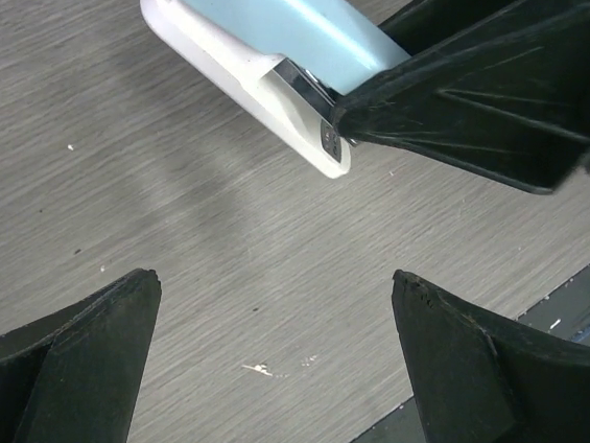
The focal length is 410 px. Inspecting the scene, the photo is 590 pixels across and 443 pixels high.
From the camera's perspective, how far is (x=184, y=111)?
0.805ft

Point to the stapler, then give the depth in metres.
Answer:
(282,21), 0.125 metres

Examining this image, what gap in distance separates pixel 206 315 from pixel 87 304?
0.553 ft

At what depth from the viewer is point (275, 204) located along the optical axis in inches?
10.74

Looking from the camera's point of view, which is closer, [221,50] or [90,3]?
[221,50]

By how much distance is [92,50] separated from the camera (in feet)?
0.74

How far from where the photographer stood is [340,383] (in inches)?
12.23

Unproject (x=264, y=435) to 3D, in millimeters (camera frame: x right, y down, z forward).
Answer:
(-22, 156, 295)

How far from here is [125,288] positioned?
11.8 cm

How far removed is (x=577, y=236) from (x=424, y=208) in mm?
171

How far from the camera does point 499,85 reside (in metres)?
0.13

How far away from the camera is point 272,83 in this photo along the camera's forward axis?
0.15m

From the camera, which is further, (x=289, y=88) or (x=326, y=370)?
(x=326, y=370)

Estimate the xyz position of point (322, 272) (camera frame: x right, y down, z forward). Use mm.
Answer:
(19, 36, 292)

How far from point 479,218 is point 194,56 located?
0.899 ft

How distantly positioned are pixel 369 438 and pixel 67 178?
0.954ft

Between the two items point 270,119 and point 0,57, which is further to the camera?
point 0,57

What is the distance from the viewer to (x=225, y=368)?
0.910 feet
